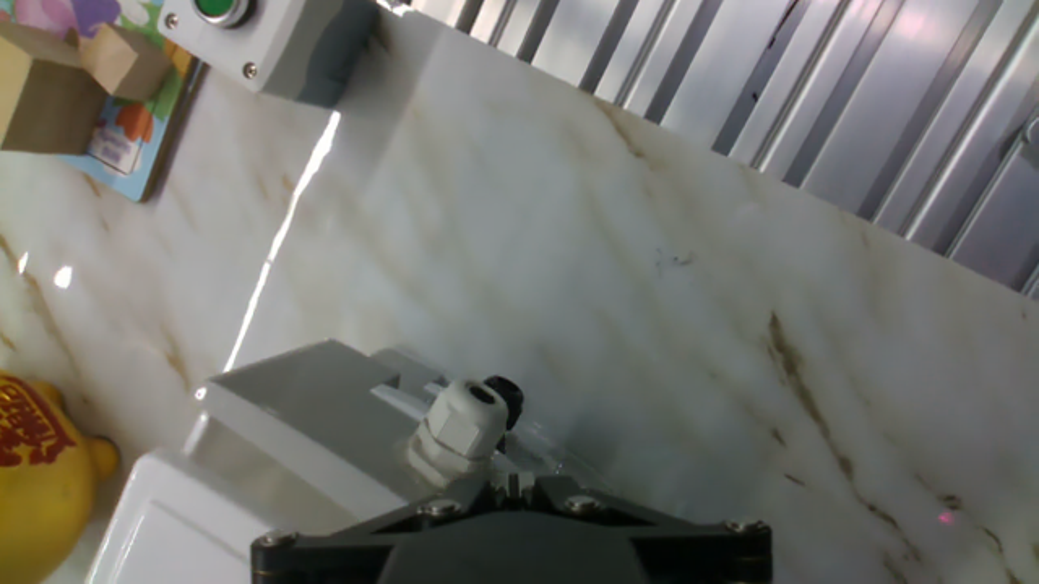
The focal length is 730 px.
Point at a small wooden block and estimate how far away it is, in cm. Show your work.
Location: (127, 64)
Edges: (105, 88), (146, 37)
Apparent size = √((146 - 105)² + (88 - 37)²) = 65 px
Physical size ≈ 3.8 cm
Distance from the camera = focal length × physical size / apparent size = 730 × 3.8 / 65 = 42.7 cm
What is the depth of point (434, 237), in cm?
43.0
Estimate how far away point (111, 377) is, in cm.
49.8
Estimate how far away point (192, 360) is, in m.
0.480
